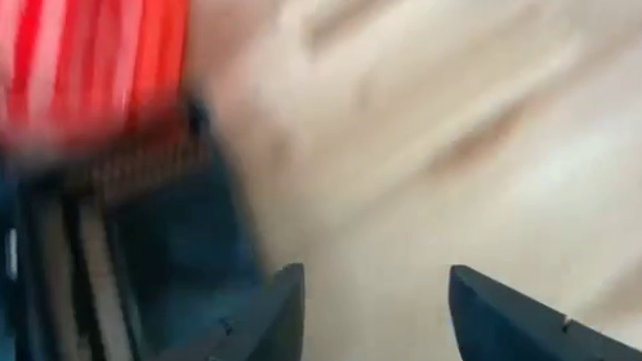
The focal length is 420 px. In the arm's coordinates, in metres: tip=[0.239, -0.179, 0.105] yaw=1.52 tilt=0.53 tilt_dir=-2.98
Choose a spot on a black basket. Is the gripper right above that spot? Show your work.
Black basket: at (90, 234)
Going straight down, the gripper lands at: (382, 283)
Offset right in the picture ≈ -0.166 m
Offset up in the picture ≈ 0.027 m
Picture right, in the arm's axes = (cos(yaw), sin(yaw)) = (cos(1.52), sin(1.52)) = (0.051, 0.999)
Picture up, in the arm's axes = (-sin(yaw), cos(yaw)) = (-0.999, 0.051)
Move = offset right × picture right + offset up × picture up = -0.166 × (0.051, 0.999) + 0.027 × (-0.999, 0.051) = (-0.035, -0.164) m
New position = tip + move = (0.239, -0.179) + (-0.035, -0.164) = (0.204, -0.343) m
Distance to move = √((-0.035)² + (-0.164)²) = 0.168 m
Lined up (within 0.02 m)? 0.168 ≥ 0.02, so no
